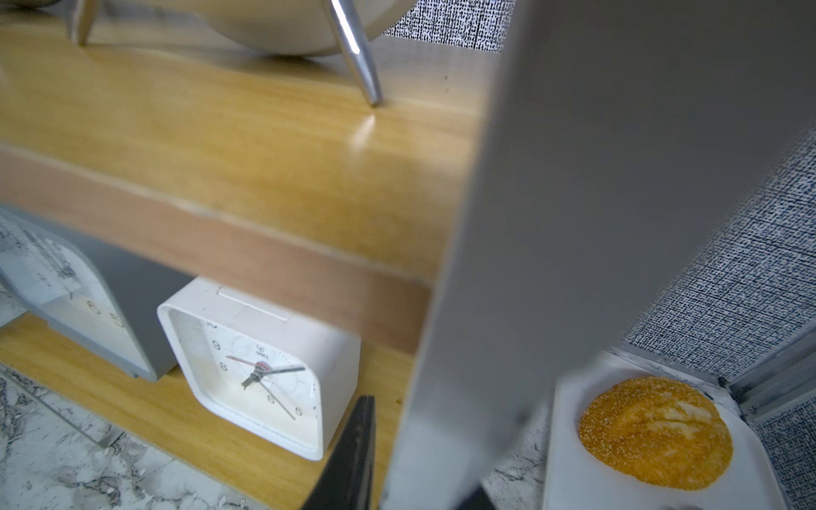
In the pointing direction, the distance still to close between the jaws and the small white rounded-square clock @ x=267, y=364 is 43 mm.
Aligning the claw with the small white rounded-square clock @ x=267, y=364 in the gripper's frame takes 67 mm to the left and 27 mm down.
